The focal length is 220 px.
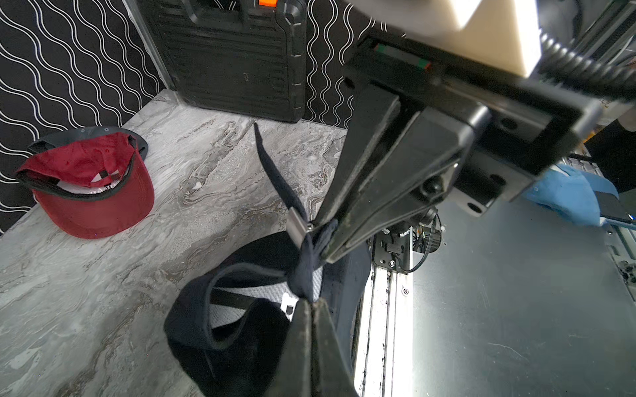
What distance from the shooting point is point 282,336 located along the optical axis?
191 mm

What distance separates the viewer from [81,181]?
0.475 metres

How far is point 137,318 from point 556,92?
54.5cm

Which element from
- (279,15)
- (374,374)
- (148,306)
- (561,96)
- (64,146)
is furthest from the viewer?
(64,146)

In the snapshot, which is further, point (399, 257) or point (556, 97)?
point (399, 257)

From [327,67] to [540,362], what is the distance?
0.694m

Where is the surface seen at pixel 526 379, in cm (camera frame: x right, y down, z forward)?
(34.2, 28.9, 35.6)

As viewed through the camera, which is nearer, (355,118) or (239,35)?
(355,118)

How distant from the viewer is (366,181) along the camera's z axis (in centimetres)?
11.4

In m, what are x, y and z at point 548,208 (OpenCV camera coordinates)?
(0.566, 0.048, 0.535)

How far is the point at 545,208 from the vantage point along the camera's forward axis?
53.6 centimetres

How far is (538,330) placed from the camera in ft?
1.295

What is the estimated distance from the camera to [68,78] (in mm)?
514

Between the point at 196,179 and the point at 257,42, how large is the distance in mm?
325

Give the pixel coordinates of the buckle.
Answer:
(297, 224)

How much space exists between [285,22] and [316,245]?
0.479 meters

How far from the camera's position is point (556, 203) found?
18.84 inches

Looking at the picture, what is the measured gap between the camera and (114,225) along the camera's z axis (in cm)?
45.1
